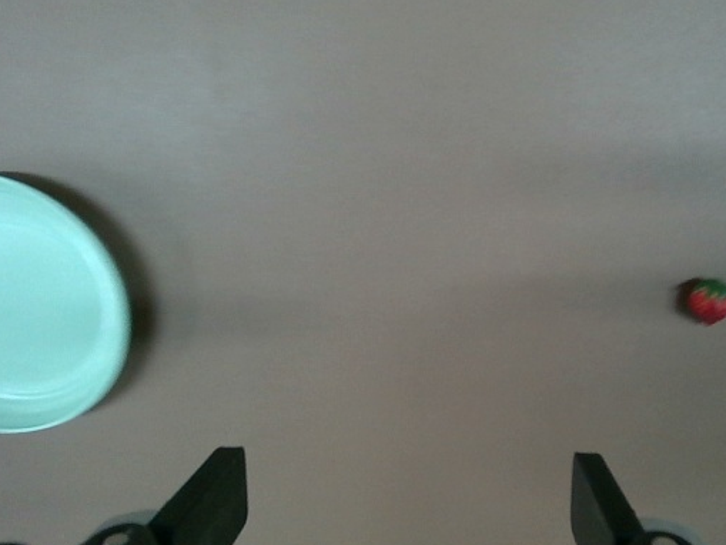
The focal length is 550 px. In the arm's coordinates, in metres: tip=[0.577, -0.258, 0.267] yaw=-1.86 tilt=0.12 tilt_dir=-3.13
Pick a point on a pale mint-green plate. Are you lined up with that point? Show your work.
Pale mint-green plate: pixel (56, 297)
Going straight down, the gripper lands at: (418, 283)
Gap right in the picture: about -0.276 m
Gap up in the picture: about -0.003 m
Picture right, in the arm's axes = (cos(yaw), sin(yaw)) = (cos(-1.86), sin(-1.86)) = (-0.285, -0.958)
Picture up, in the arm's axes = (-sin(yaw), cos(yaw)) = (0.958, -0.285)
Move = gap right * picture right + gap up * picture up = -0.276 * (-0.285, -0.958) + (-0.003) * (0.958, -0.285) = (0.076, 0.265) m
New position = tip + move = (0.577, -0.258) + (0.076, 0.265) = (0.653, 0.007) m
Length of the move = sqrt(0.076^2 + 0.265^2) = 0.276 m
Lined up (within 0.02 m)? 0.276 >= 0.02, so no
